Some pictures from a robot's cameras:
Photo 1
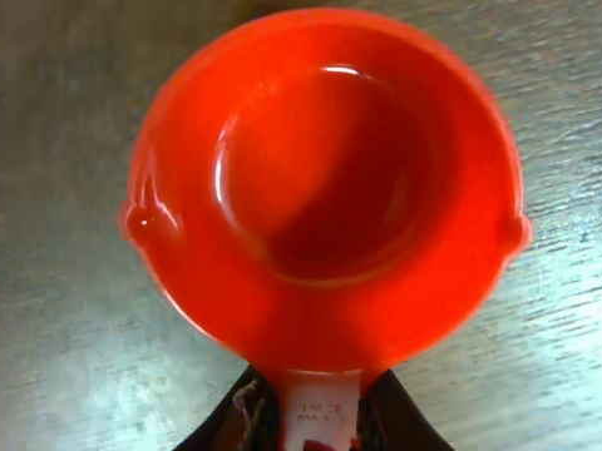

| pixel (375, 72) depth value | 7 centimetres |
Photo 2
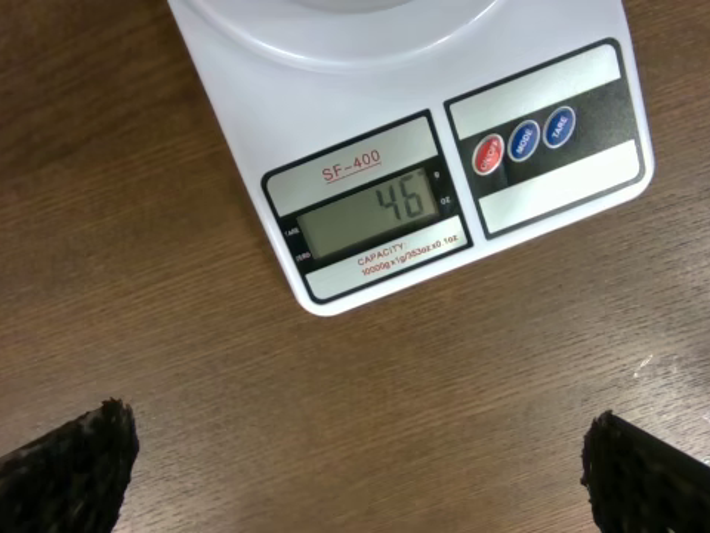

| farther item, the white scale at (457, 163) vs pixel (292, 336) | Pixel (292, 336) |
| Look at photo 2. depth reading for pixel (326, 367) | 22 centimetres |
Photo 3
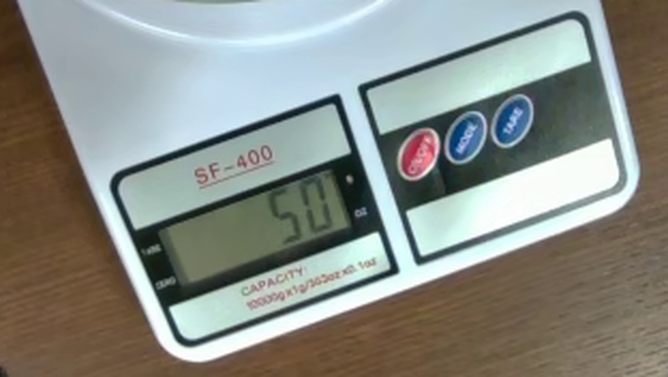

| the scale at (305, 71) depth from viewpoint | 19 centimetres |
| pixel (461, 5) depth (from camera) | 19 centimetres |
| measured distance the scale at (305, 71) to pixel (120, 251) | 7 centimetres |
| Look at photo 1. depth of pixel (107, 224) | 10 centimetres |
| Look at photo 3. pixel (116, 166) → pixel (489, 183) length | 11 centimetres |
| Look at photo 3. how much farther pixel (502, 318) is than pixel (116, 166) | 3 centimetres |
